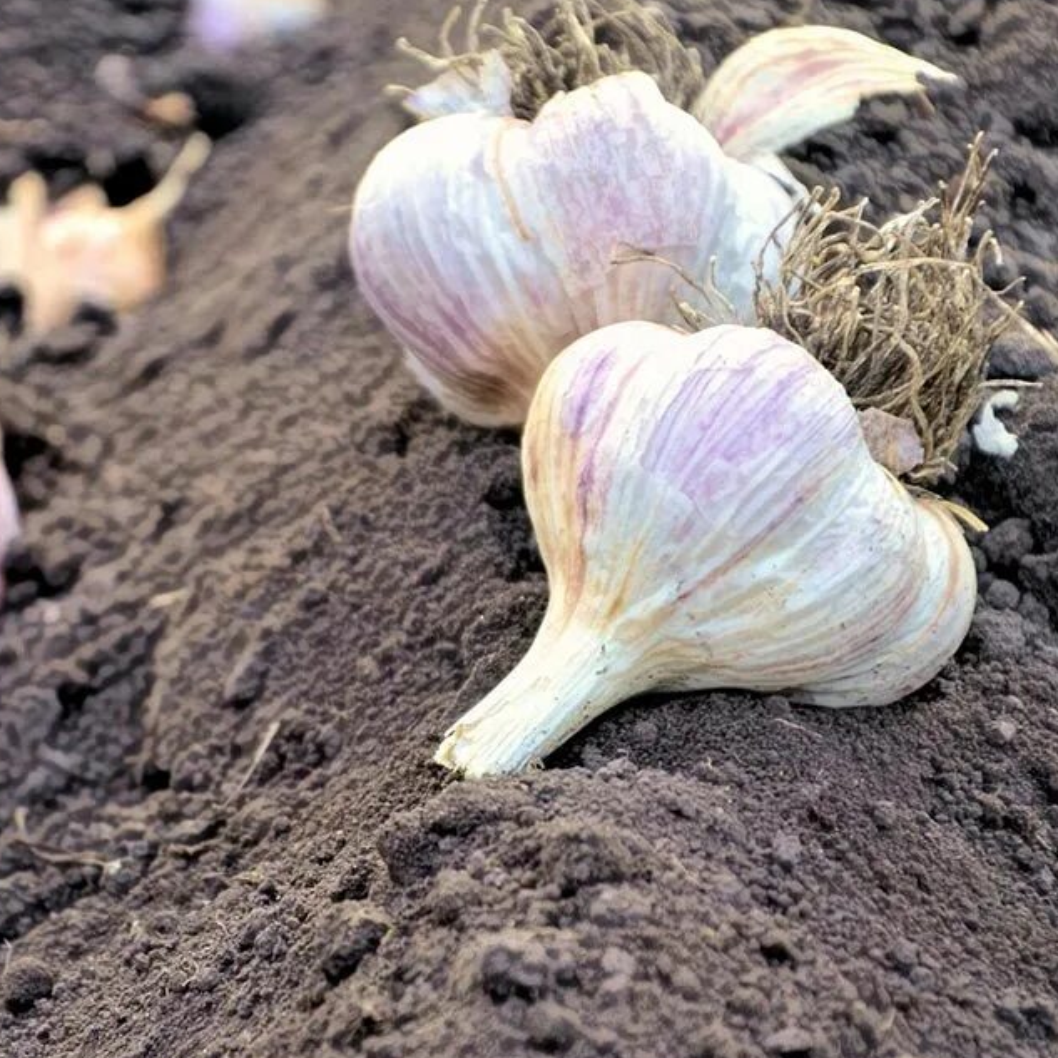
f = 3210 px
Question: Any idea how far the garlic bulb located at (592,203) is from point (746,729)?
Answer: about 65 mm

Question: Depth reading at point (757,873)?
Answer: about 346 mm

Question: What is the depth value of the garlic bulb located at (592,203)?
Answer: about 380 mm

